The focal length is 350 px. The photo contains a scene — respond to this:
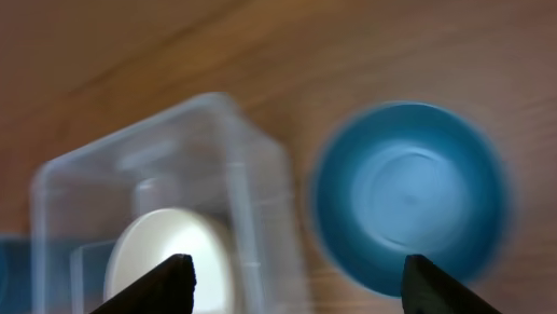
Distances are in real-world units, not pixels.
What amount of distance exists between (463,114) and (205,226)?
0.28 metres

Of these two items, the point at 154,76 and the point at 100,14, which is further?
the point at 154,76

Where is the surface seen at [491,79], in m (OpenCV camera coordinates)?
(0.209, -0.076, 0.329)

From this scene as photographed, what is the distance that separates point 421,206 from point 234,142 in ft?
0.63

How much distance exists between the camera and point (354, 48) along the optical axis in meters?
0.40

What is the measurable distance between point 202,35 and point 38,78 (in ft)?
1.05

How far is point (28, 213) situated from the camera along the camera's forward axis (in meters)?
0.65

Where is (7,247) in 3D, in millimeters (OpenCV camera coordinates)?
(-293, 98, 389)

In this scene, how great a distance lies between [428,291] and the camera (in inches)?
2.88

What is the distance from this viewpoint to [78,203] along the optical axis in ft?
1.45

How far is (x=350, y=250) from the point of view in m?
0.34

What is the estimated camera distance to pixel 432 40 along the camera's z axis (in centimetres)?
36.0

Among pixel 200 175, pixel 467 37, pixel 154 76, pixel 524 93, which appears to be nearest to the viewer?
pixel 524 93

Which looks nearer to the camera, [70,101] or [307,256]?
[307,256]

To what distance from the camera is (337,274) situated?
0.38 metres

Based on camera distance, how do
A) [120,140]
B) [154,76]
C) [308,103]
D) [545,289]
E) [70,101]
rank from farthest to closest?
[70,101] > [154,76] > [308,103] > [120,140] > [545,289]

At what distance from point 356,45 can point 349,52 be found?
1.0 cm

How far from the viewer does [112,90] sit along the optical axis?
593 mm

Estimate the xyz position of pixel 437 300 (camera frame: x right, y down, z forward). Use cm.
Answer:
(3.2, 2.8, 6.8)

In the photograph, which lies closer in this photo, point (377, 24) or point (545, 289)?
point (545, 289)

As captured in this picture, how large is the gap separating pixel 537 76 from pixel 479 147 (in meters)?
0.10

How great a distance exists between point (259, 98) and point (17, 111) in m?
0.54

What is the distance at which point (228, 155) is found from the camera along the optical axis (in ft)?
0.98
